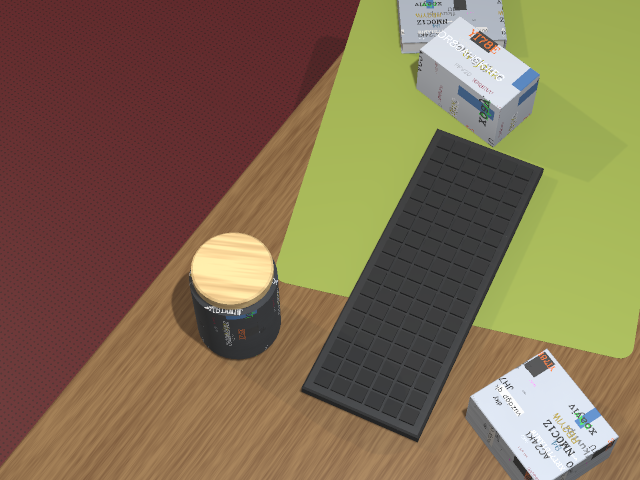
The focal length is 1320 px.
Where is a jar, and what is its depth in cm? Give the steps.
Position in the image: (235, 295)
Edge pixels: (193, 302), (278, 288)
Apparent size = √((278 - 193)² + (302 - 288)²) = 86 px
True size ≈ 8.5 cm
Depth = focal length × true size / apparent size = 1320 × 8.5 / 86 = 130.5 cm
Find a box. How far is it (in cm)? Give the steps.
Position in the image: (540, 423)
Edge pixels: (497, 458), (583, 393)
Apparent size = √((583 - 497)² + (458 - 393)²) = 108 px
True size ≈ 10.6 cm
Depth = focal length × true size / apparent size = 1320 × 10.6 / 108 = 129.6 cm
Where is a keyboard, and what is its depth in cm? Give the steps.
Position in the image: (423, 285)
Edge pixels: (370, 256), (480, 307)
Apparent size = √((480 - 370)² + (307 - 256)²) = 121 px
True size ≈ 13.0 cm
Depth = focal length × true size / apparent size = 1320 × 13.0 / 121 = 141.8 cm
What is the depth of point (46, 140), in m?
2.583
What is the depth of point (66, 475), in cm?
131.7
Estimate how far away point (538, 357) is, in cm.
131.7
